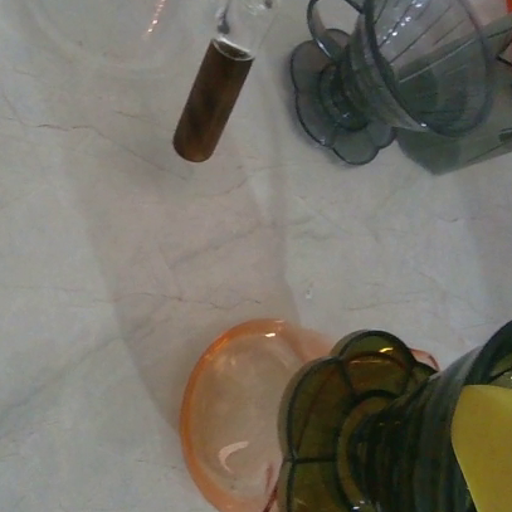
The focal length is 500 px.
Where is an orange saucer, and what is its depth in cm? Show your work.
Location: (240, 427)
Edges: (205, 497), (277, 320)
Size in pixels = sqrt((277 - 205)**2 + (497 - 320)**2) = 191 px
Real size ~ 10.2 cm
Depth = focal length * real size / size in pixels = 500 * 10.2 / 191 = 26.7 cm
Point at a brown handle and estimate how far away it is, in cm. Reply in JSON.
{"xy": [211, 100], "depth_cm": 22.0}
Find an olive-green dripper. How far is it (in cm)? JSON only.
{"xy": [410, 427], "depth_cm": 14.1}
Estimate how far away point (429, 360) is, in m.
0.344
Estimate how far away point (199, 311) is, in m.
0.271
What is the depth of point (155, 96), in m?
0.281
